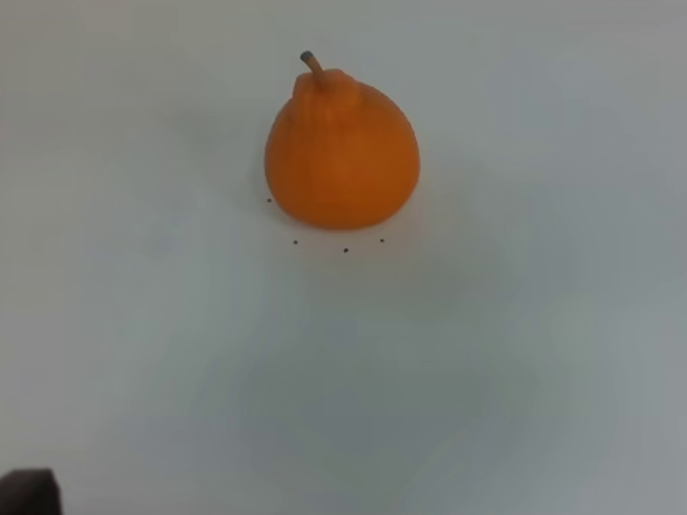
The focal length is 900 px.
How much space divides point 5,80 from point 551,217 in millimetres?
376

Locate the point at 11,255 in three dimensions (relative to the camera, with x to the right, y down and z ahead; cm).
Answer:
(-18.5, -0.1, 51.2)

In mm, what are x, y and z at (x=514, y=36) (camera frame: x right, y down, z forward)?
(115, -148, 614)

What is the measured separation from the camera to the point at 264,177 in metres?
0.539

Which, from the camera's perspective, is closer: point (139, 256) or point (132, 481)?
point (132, 481)

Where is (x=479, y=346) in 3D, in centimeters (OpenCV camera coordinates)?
(6.7, 4.4, 44.3)

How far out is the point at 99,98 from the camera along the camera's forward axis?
23.75 inches

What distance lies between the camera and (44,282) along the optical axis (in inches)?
19.52

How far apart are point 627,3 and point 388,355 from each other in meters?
0.336

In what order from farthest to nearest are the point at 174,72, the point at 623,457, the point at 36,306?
the point at 174,72, the point at 36,306, the point at 623,457

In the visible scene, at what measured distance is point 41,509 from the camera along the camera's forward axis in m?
0.111

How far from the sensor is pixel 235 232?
510mm

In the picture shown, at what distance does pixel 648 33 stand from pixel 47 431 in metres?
0.447

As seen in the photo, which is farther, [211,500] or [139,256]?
[139,256]

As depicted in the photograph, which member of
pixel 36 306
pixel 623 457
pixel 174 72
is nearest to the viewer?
pixel 623 457

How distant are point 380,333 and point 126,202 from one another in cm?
18.0

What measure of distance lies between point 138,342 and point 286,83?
0.219m

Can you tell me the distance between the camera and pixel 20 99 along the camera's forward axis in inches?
23.96

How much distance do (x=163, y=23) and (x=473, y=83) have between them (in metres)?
0.229

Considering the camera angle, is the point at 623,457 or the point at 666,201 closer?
the point at 623,457

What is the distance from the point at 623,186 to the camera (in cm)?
51.0

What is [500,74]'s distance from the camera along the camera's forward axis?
23.13 inches

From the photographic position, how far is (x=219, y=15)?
0.657m
